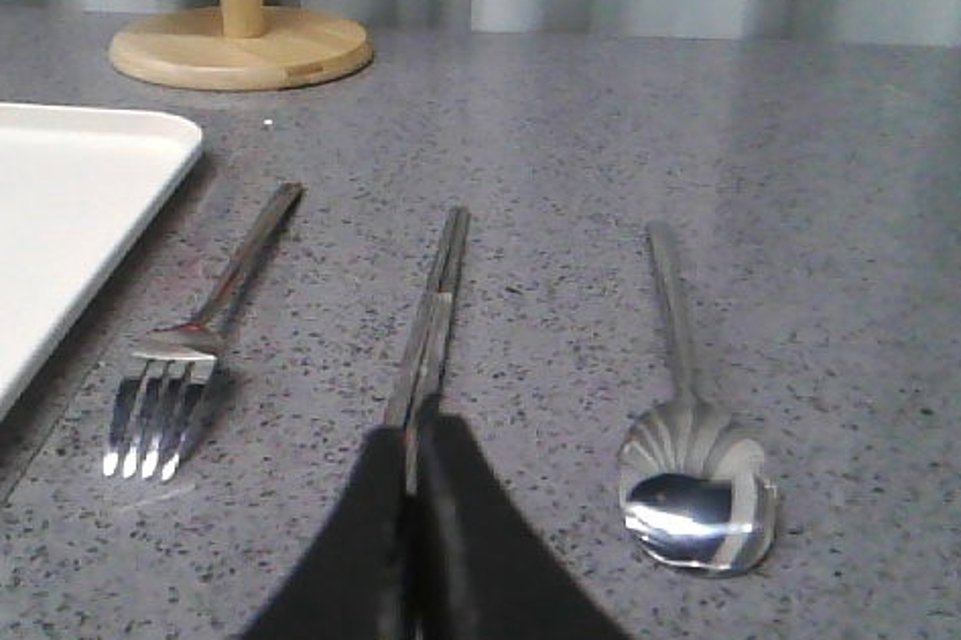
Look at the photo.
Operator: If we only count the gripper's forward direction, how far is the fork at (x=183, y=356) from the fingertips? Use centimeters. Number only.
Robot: 15.5
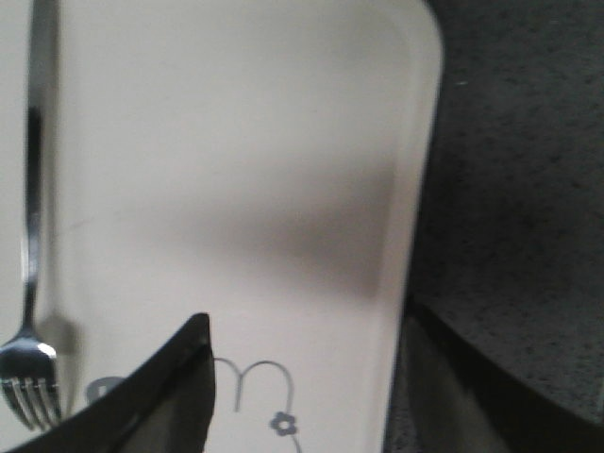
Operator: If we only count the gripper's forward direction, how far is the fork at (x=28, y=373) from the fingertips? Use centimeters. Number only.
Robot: 5.8
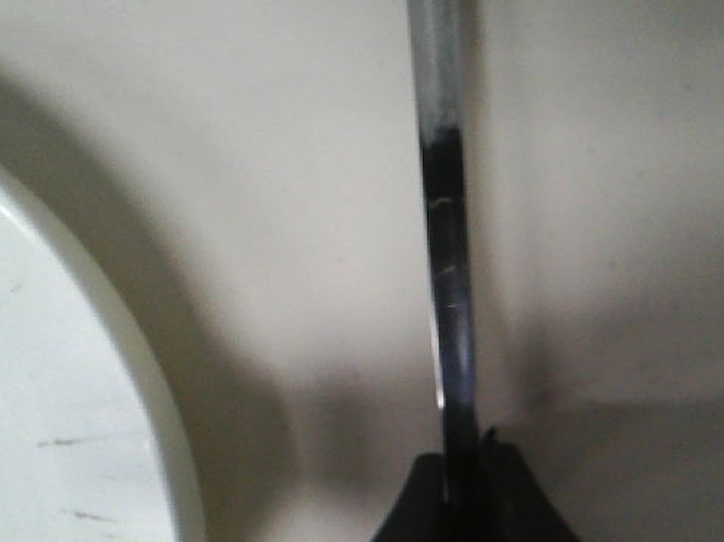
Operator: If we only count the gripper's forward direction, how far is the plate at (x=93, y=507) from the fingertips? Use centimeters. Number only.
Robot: 1.7
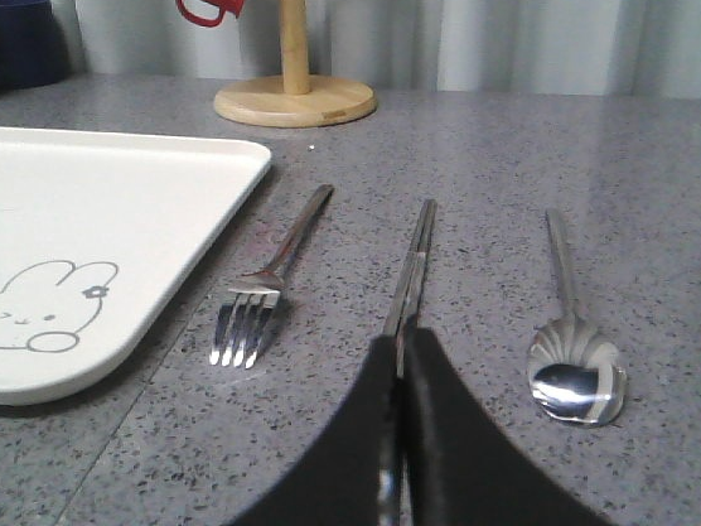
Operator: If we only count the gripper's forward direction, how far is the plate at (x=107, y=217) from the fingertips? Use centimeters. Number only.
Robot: 23.8
